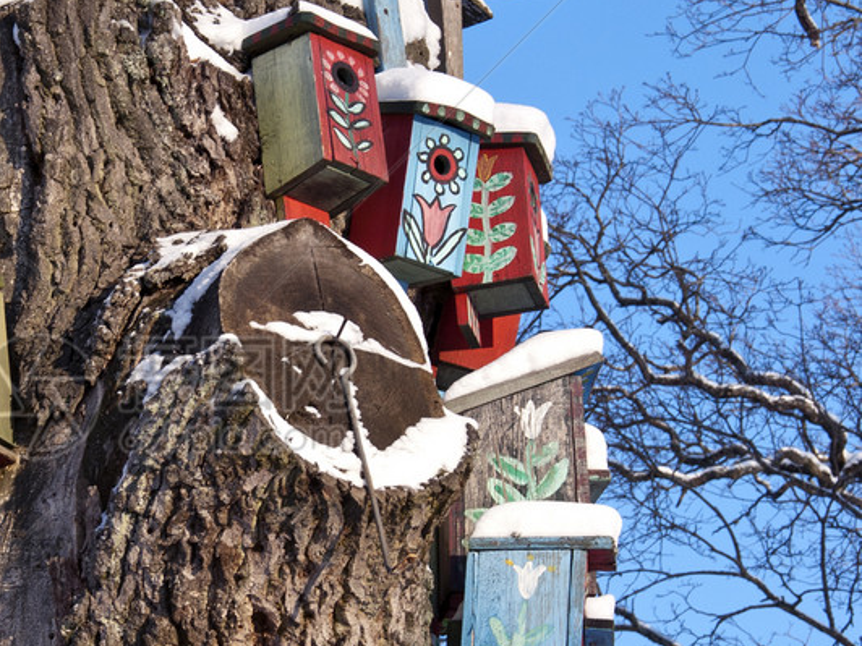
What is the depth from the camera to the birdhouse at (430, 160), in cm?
338.3
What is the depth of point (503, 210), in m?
3.59
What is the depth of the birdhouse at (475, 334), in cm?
365.6
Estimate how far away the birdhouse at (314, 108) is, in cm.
310.2
